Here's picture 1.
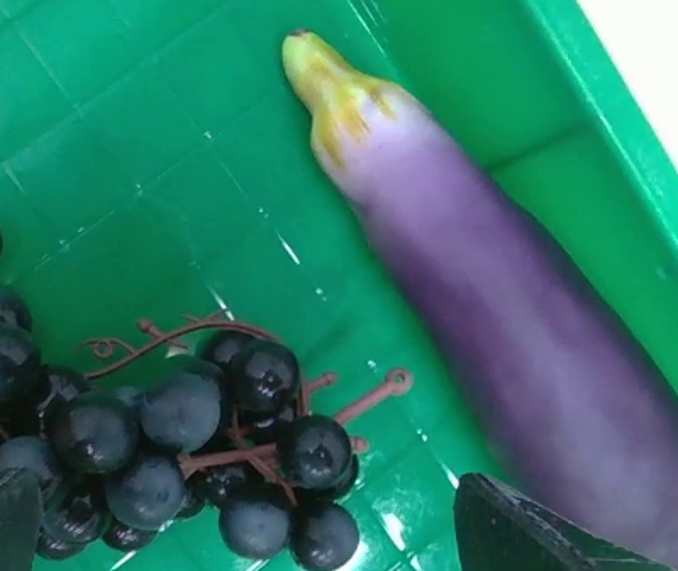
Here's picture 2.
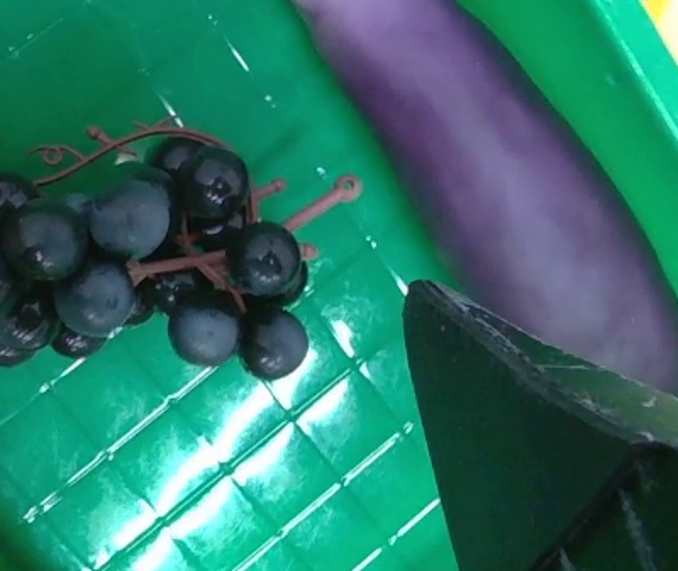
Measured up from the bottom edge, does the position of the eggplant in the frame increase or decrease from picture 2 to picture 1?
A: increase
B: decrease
B
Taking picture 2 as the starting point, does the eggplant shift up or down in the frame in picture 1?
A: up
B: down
B
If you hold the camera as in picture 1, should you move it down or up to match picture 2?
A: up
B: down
B
